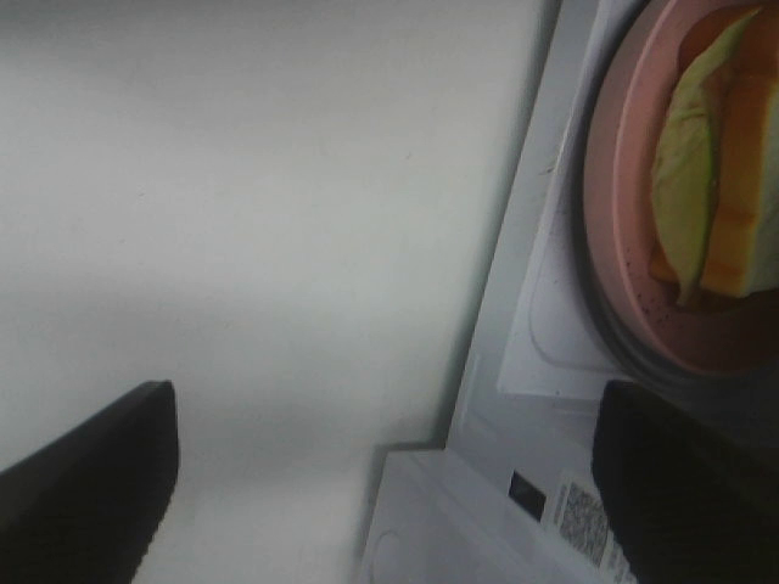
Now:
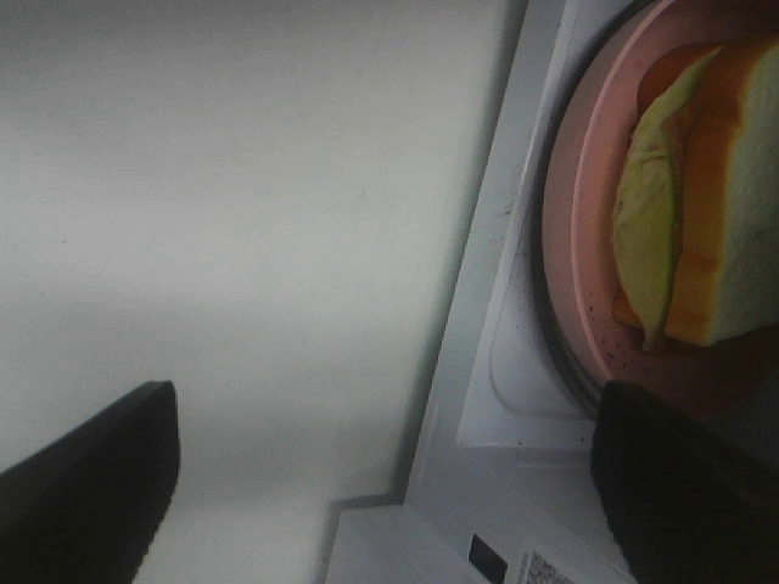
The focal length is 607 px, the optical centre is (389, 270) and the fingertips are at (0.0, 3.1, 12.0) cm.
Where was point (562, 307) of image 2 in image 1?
[602, 258]
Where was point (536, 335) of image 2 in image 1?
[574, 290]
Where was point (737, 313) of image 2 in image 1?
[771, 265]
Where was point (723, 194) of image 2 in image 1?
[760, 148]
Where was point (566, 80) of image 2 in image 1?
[609, 41]
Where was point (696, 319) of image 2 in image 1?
[731, 272]
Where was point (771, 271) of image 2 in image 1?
out of view
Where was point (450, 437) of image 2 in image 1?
[491, 384]
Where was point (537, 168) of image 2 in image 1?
[579, 128]
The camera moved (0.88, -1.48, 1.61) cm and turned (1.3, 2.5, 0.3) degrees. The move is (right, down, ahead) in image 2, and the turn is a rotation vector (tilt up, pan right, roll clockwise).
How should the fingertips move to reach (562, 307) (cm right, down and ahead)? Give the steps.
In image 1: (602, 258)
Lens distortion: small
Corrected for the turn = (602, 258) rotated by (-1.3, -2.5, -0.3) degrees = (573, 271)
Parallax in y = 271 - 307 = -36 px
Pixels from centre = 271 - 270 = 1 px
Depth = (focal length × move down - pixels from centre × move ahead) / parallax = (607 × (-1.48) - 1 × 1.61) / (-36) = (-898.36 - 1.61) / (-36) = -899.97 / (-36) = 25.0 cm
Right of the camera = (x - centre x) × depth / focal length = (562 - 389) × 25.0 / 607 = 7.1 cm
Down from the camera = (y - centre y) × depth / focal length = (307 - 270) × 25.0 / 607 = 1.5 cm
From the fingertips = (right, down, depth) - fingertips = (7.1, 1.5, 25.0) - (0.0, 3.1, 12.0) = (7.1, -1.6, 13.0) cm
Between the fingers? no
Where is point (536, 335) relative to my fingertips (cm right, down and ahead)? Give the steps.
In image 1: (574, 290)
Lens distortion: small
Corrected for the turn = (574, 290) rotated by (-1.3, -2.5, -0.3) degrees = (546, 303)
Parallax in y = 303 - 335 = -32 px
Pixels from centre = 303 - 270 = 33 px
Depth = (focal length × move down - pixels from centre × move ahead) / parallax = (607 × (-1.48) - 33 × 1.61) / (-32) = (-898.36 - 53.13) / (-32) = -951.49 / (-32) = 29.7 cm
Right of the camera = (x - centre x) × depth / focal length = (536 - 389) × 29.7 / 607 = 7.2 cm
Down from the camera = (y - centre y) × depth / focal length = (335 - 270) × 29.7 / 607 = 3.2 cm
From the fingertips = (right, down, depth) - fingertips = (7.2, 3.2, 29.7) - (0.0, 3.1, 12.0) = (7.2, 0.1, 17.7) cm
Between the fingers? no
